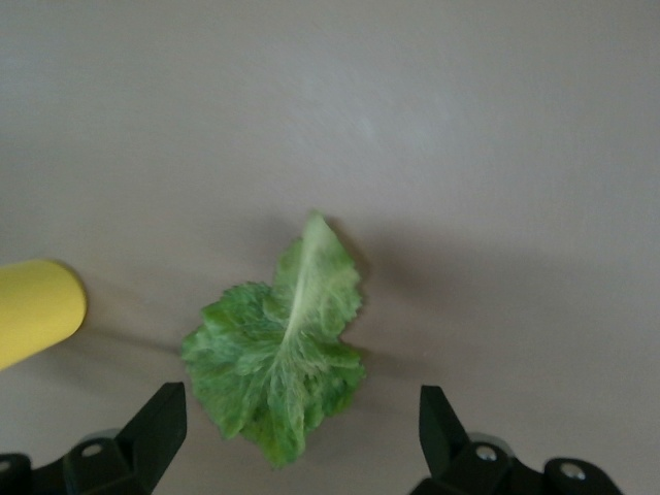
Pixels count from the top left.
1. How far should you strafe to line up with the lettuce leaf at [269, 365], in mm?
29 mm left
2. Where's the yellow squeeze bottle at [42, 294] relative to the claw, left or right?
left
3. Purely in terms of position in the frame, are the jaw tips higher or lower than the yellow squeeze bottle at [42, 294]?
lower
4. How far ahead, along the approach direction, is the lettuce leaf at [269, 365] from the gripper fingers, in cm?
9.3 cm
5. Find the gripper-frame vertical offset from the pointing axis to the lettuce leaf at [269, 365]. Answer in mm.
27 mm down
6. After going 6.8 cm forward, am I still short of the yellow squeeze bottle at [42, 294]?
yes
